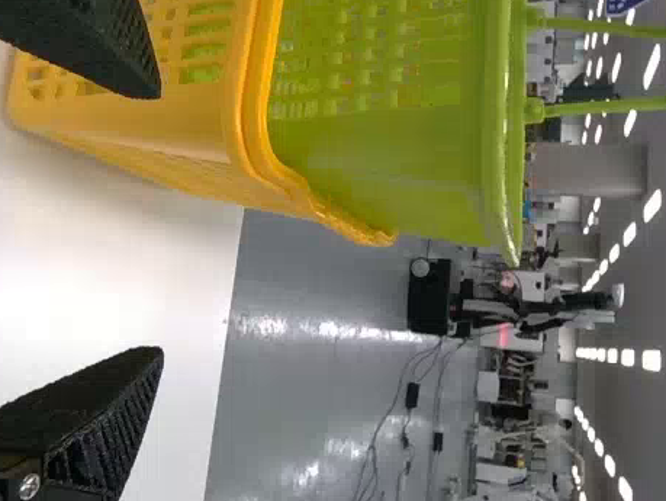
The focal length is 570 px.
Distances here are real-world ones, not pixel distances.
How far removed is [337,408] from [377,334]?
0.771m

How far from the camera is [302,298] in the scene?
258.2 cm

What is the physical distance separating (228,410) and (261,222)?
26.90 inches

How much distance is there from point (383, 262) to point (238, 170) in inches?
139.95

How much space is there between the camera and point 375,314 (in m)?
3.666

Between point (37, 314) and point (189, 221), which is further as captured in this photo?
point (189, 221)

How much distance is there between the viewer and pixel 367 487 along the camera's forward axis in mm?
3729

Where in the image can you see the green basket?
[405,66]

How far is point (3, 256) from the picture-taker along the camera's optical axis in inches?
13.65

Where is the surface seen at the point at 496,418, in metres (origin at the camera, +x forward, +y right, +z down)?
(9.178, 2.652, 2.723)

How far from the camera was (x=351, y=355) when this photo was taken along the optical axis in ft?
10.720

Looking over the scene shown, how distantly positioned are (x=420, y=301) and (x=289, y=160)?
167.27 inches

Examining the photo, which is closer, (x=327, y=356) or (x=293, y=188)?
(x=293, y=188)

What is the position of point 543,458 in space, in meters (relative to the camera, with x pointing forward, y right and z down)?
(9.346, 3.480, 3.441)

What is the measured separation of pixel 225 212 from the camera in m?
0.578

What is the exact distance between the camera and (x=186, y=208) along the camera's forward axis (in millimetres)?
514

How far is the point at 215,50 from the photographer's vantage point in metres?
0.264

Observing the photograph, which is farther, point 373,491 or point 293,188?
point 373,491
